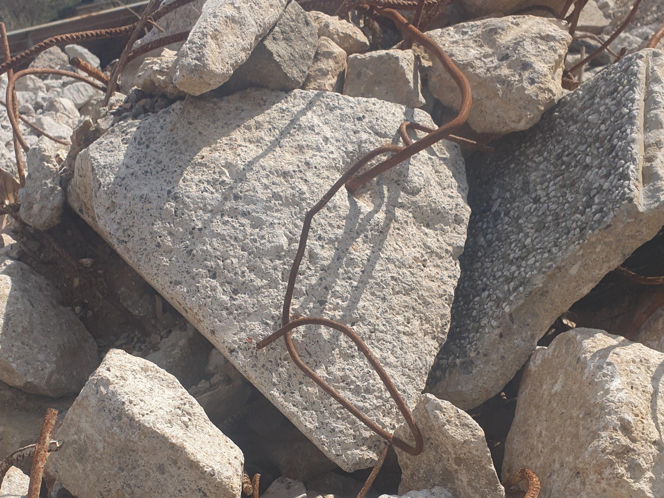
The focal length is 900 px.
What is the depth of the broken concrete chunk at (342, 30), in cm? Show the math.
Endpoints: (308, 12), (368, 50)
Actual span ≈ 14.2 cm
Span in the image = √((368 − 308)² + (50 − 12)²) = 71 px
Distance = focal length × actual span / span in the image = 900 × 14.2 / 71 = 180.0 cm
